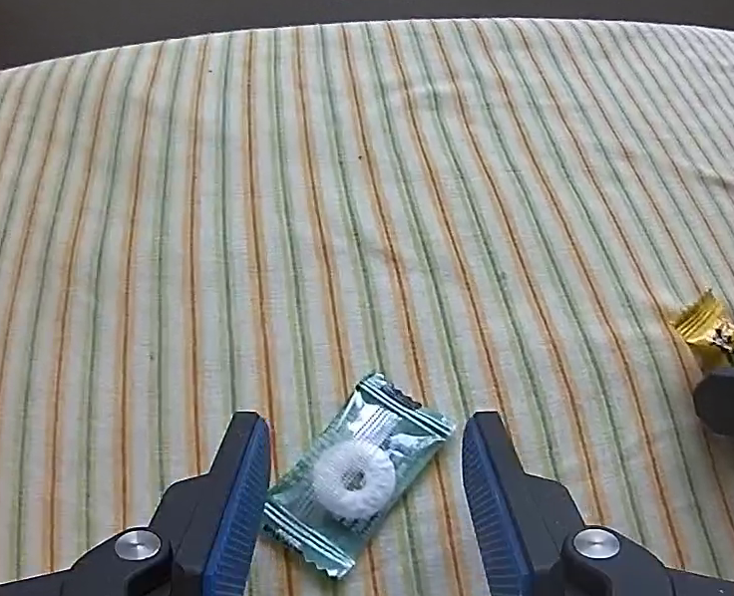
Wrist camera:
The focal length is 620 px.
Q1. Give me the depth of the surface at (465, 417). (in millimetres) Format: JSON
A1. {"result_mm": 145}

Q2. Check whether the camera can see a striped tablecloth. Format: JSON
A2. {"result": true}

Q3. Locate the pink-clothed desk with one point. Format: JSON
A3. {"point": null}

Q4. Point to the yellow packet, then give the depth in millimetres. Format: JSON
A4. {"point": [703, 325], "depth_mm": 150}

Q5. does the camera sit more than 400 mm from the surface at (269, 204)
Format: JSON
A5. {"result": false}

